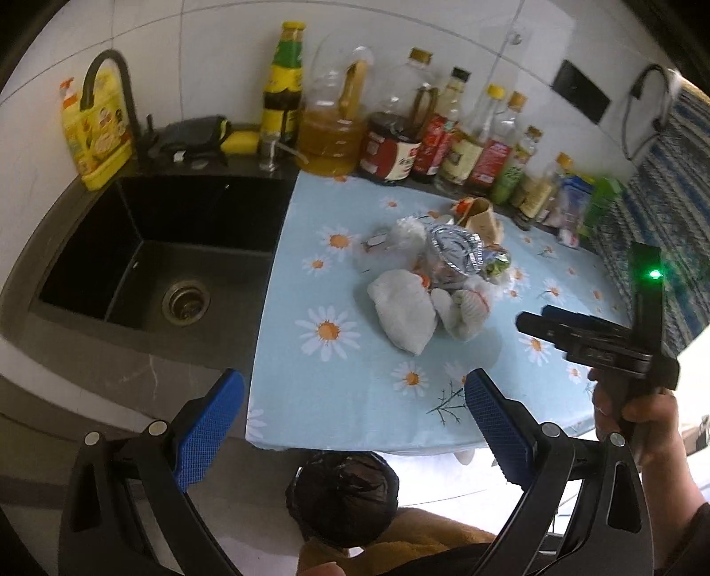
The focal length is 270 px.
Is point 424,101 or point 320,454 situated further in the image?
point 320,454

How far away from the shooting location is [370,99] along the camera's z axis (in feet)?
1.199

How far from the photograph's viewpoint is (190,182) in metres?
0.406

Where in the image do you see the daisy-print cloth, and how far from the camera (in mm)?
(337,398), 253 mm

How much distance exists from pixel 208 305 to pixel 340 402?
36.3cm

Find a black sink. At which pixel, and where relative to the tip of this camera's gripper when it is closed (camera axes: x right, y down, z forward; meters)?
(147, 252), offset (-0.481, -0.135, 0.360)

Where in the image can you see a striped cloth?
(666, 199)

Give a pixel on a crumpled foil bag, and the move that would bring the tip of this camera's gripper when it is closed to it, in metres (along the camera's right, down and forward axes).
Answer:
[454, 247], offset (0.111, -0.089, 0.161)

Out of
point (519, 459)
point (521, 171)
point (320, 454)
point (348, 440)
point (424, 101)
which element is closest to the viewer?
point (519, 459)

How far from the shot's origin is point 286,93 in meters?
0.347

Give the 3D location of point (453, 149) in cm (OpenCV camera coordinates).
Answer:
(17.8, -27.0, 42.8)

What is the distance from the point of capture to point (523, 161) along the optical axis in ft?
1.439

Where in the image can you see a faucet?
[127, 84]

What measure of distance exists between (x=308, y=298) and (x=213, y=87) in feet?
1.546

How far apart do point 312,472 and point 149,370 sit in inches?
18.92

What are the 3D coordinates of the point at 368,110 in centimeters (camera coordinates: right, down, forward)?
(2.1, -31.0, 38.2)

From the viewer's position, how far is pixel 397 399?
0.866ft

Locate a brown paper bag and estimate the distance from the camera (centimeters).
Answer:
(481, 219), 38.6 centimeters

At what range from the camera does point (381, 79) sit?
0.332m

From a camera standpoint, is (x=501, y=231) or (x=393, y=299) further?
(x=501, y=231)

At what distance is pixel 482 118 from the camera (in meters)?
0.367

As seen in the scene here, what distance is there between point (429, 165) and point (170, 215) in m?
0.531

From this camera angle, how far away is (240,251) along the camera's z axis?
544mm
